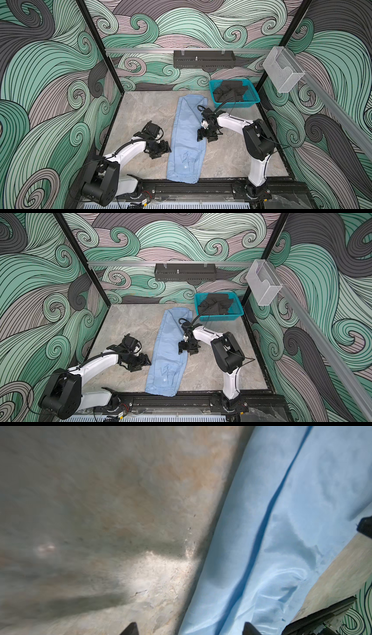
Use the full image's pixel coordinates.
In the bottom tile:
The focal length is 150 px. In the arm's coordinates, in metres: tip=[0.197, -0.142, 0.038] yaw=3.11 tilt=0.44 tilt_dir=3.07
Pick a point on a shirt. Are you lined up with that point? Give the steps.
Shirt: at (267, 546)
Going straight down, the gripper lands at: (171, 591)
Offset right in the image ≈ 0.080 m
Offset up in the image ≈ 0.031 m
Image right, in the arm's axes = (cos(yaw), sin(yaw)) = (cos(3.11), sin(3.11)) = (-1.000, 0.032)
Image up, in the arm's axes = (-sin(yaw), cos(yaw)) = (-0.032, -1.000)
Move = offset right × image right + offset up × image up = 0.080 × (-1.000, 0.032) + 0.031 × (-0.032, -1.000) = (-0.081, -0.028) m
Goal = tip + move = (0.197, -0.142) + (-0.081, -0.028) = (0.116, -0.170) m
Length of the move = √((-0.081)² + (-0.028)²) = 0.086 m
Lined up (within 0.02 m)? 0.086 ≥ 0.02, so no
